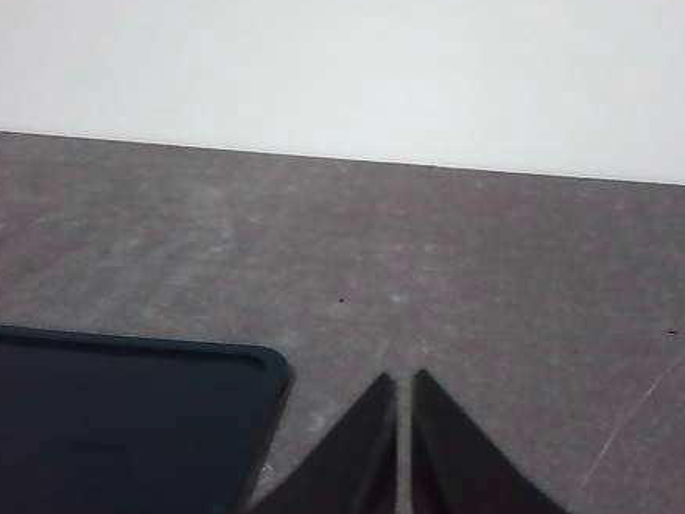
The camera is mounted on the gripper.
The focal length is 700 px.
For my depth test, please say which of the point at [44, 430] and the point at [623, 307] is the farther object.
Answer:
Looks like the point at [623, 307].
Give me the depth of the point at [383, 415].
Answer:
Roughly 10.5 centimetres.
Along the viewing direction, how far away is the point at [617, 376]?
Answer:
Its depth is about 41.5 centimetres.
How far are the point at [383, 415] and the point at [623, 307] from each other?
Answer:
Estimated: 42.7 centimetres.
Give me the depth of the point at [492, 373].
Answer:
Close to 41.9 centimetres.
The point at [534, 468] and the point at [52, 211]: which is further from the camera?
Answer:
That would be the point at [52, 211].
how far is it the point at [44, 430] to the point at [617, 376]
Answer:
Around 31.7 centimetres, point to point.
